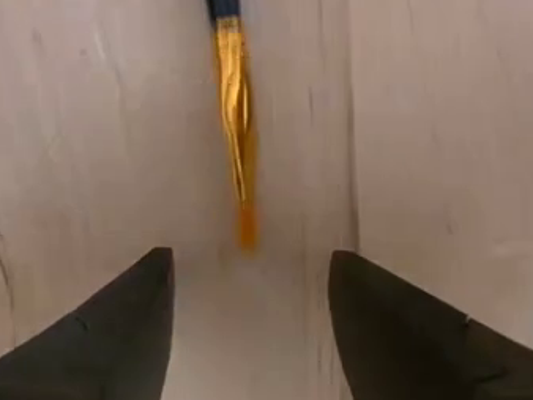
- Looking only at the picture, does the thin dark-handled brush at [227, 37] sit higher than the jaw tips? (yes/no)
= yes
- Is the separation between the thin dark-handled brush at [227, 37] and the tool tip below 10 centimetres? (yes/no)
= yes
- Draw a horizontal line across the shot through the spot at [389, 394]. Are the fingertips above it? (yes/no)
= yes
